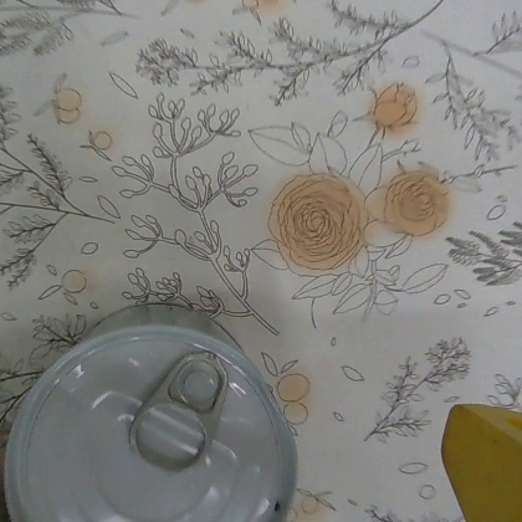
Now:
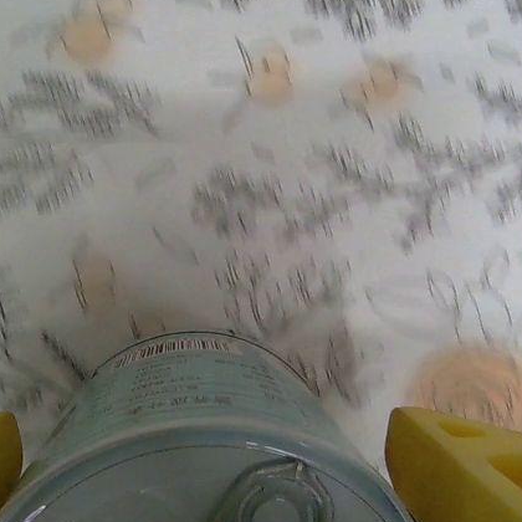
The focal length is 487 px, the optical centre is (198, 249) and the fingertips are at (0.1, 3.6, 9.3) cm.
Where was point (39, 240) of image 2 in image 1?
[33, 72]
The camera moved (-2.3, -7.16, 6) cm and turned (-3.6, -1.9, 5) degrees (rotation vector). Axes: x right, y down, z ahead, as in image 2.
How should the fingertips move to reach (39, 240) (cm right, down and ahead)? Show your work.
Match in image 1: (33, 72)
Lens distortion: small
Without the rotation = (33, 72) rotated by (3.6, 1.9, -5) degrees = (31, 54)
Parallax in y = 54 - 240 = -186 px
Pixels from centre = 54 - 249 = -195 px
Depth = (focal length × move down - pixels from centre × move ahead) / parallax = (487 × (-7.16) - (-195) × 6) / (-186) = (-3486.92 - (-1170)) / (-186) = -2316.92 / (-186) = 12.5 cm
Right of the camera = (x - centre x) × depth / focal length = (39 - 198) × 12.5 / 487 = -4.1 cm
Down from the camera = (y - centre y) × depth / focal length = (240 - 249) × 12.5 / 487 = -0.2 cm
From the fingertips = (right, down, depth) - fingertips = (-4.1, -0.2, 12.5) - (0.1, 3.6, 9.3) = (-4.2, -3.8, 3.2) cm
Between the fingers? no
